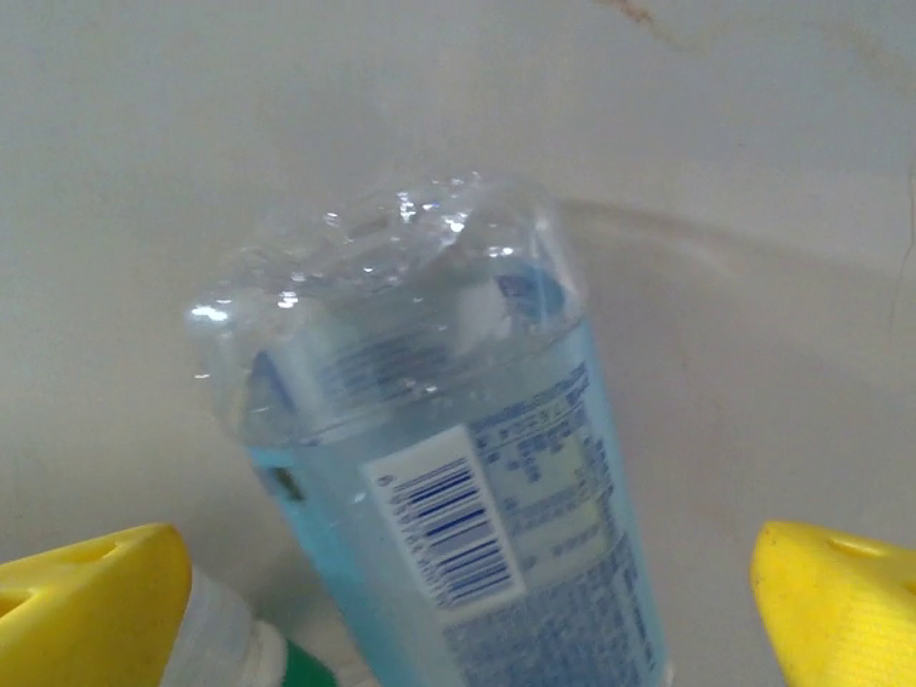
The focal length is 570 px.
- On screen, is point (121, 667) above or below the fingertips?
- In the frame, point (121, 667) is below the fingertips.
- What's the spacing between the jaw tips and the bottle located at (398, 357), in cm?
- The bottle located at (398, 357) is 3.8 cm away.
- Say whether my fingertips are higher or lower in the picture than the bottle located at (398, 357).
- The fingertips are lower in the picture.
